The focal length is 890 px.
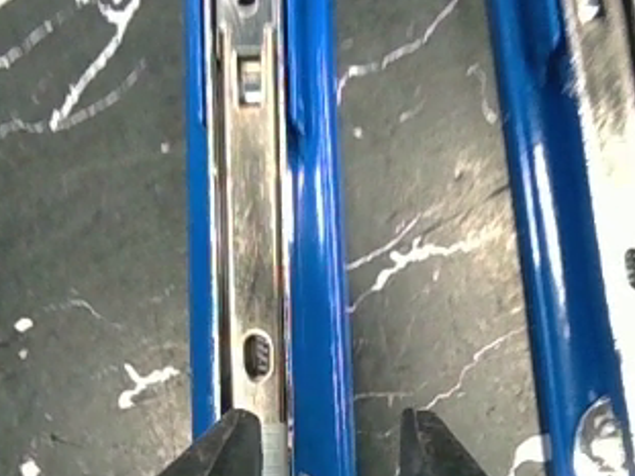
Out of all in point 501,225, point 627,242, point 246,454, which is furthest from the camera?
point 501,225

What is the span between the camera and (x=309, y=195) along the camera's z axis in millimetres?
193

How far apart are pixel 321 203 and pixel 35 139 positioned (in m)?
0.070

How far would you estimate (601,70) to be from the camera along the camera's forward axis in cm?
17.6

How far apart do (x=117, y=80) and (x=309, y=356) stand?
0.257ft

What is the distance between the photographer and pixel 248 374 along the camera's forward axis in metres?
0.177

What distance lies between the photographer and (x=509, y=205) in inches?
7.96

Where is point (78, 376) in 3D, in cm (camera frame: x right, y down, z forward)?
(-5.5, 3.3, 20.8)

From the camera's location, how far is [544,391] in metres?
0.195

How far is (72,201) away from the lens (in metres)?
0.210

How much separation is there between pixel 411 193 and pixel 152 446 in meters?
0.084

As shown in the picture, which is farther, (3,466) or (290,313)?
(3,466)

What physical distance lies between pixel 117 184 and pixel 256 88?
0.047m

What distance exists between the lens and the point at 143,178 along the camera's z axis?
20.9cm

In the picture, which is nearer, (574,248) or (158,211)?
(574,248)

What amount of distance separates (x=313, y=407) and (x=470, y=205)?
0.058 metres

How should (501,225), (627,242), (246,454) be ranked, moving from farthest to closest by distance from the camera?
(501,225) > (627,242) > (246,454)

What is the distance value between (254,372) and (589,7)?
0.323 ft

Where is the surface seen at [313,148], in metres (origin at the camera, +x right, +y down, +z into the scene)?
(-0.001, -0.019, 0.195)

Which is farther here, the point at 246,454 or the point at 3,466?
the point at 3,466

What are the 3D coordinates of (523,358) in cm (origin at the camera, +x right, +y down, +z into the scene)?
(4.7, 2.8, 20.0)

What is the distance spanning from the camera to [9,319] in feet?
0.688

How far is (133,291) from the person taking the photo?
0.682 ft
